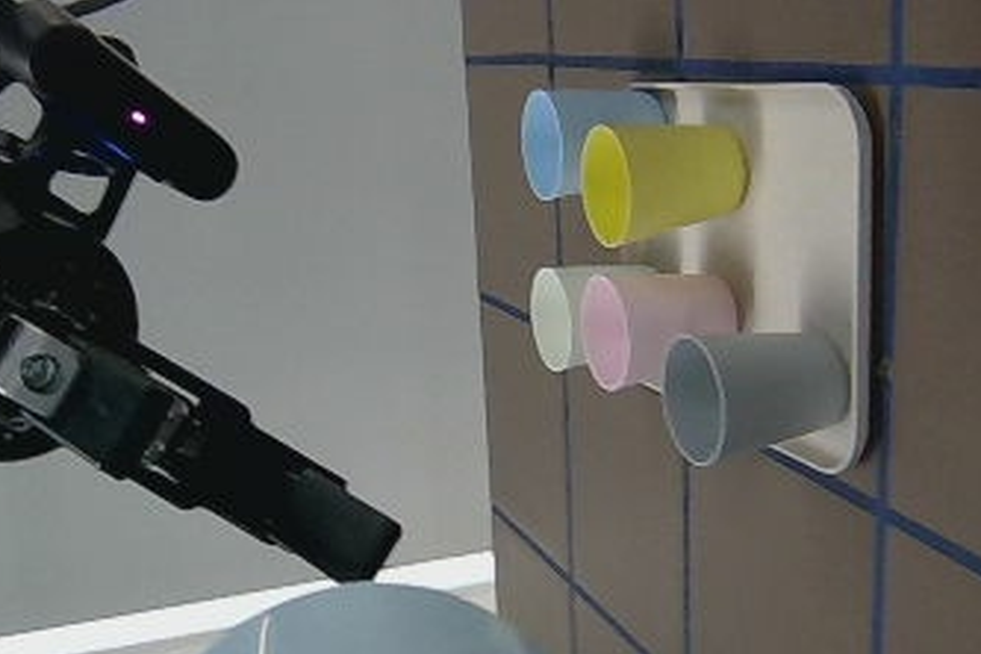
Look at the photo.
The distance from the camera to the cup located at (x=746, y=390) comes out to 752 millimeters.
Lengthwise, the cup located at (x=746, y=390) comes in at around 105 millimeters.
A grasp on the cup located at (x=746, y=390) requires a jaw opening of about 64 millimeters.
